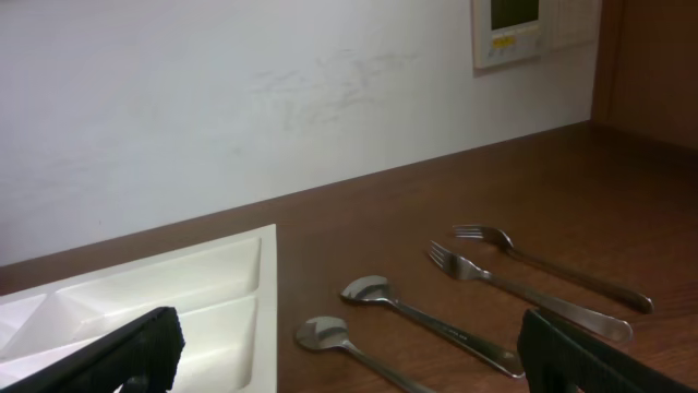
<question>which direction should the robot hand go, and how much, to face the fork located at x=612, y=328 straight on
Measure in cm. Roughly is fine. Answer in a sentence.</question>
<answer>In its own frame, the gripper should go toward the fork located at x=612, y=328 by 21 centimeters to the right and 14 centimeters down.</answer>
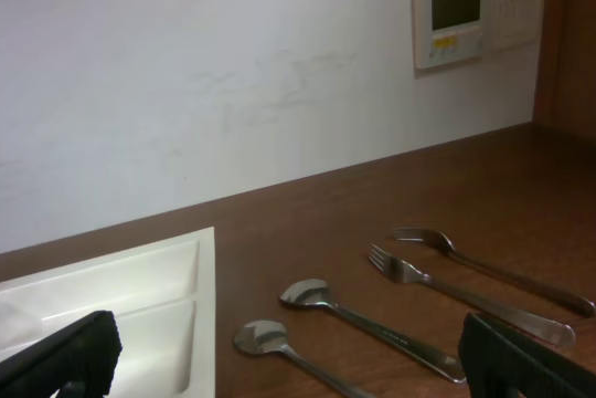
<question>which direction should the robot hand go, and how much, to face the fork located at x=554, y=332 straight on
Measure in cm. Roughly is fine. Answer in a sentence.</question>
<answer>In its own frame, the gripper should go toward the fork located at x=554, y=332 by 21 centimeters to the right and 14 centimeters down.</answer>
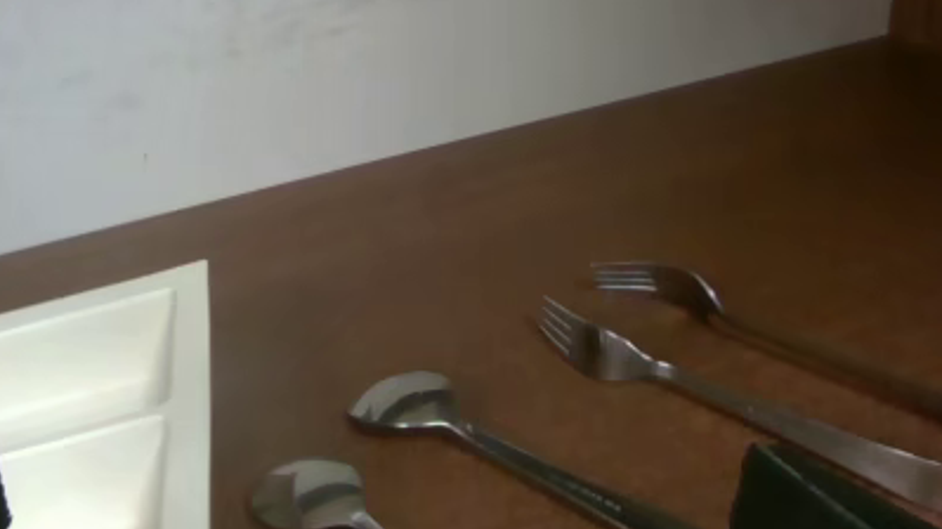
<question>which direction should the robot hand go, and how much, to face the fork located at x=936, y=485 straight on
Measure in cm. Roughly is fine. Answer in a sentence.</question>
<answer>In its own frame, the gripper should go toward the fork located at x=936, y=485 by 21 centimeters to the right and 14 centimeters down.</answer>
